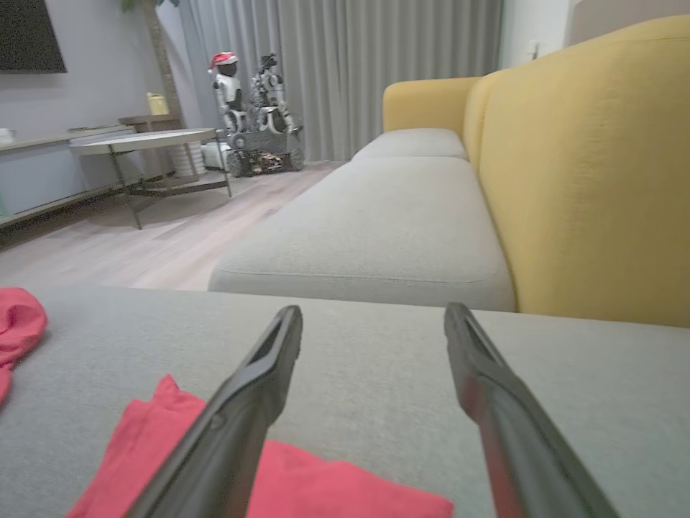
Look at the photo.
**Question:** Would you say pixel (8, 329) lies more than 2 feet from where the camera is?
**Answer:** Nope.

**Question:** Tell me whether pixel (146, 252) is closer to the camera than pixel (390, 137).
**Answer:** Yep.

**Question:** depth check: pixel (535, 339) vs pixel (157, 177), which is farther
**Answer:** Pixel (157, 177).

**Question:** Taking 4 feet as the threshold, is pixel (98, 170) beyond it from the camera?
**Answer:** Yep.

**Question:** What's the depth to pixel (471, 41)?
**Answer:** 10.2 feet.

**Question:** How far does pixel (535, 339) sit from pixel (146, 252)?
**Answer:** 5.8 feet.

